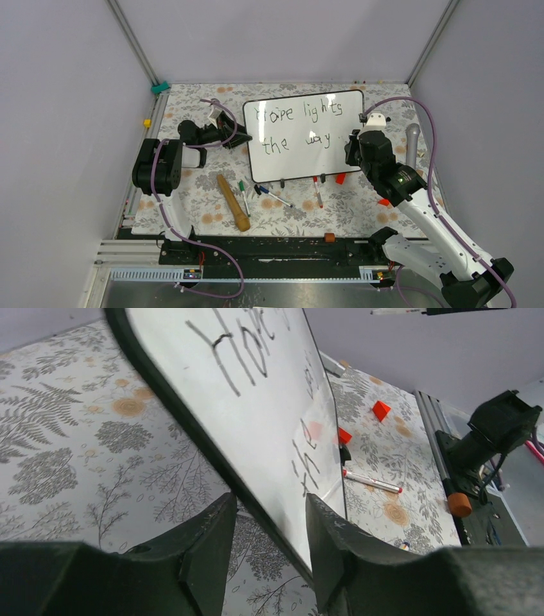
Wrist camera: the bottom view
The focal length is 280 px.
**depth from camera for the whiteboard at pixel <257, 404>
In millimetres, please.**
157 mm

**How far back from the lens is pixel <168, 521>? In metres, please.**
0.286 m

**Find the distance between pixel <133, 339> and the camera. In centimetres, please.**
8.2 cm

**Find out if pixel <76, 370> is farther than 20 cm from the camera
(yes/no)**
yes

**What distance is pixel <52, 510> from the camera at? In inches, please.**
10.0 in

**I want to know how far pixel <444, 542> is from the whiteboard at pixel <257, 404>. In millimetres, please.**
390 mm

